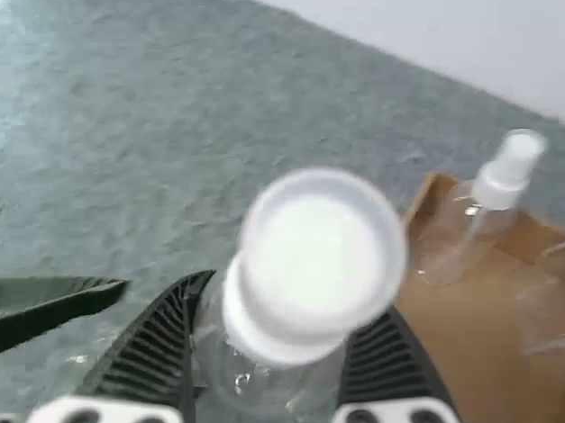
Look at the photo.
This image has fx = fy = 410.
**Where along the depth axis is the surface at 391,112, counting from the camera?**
About 48.7 centimetres

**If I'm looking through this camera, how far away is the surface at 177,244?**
About 39.1 centimetres

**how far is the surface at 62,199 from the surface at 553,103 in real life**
About 58.2 centimetres

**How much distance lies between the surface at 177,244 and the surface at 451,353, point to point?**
About 26.7 centimetres

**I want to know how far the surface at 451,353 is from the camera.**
About 35.1 centimetres

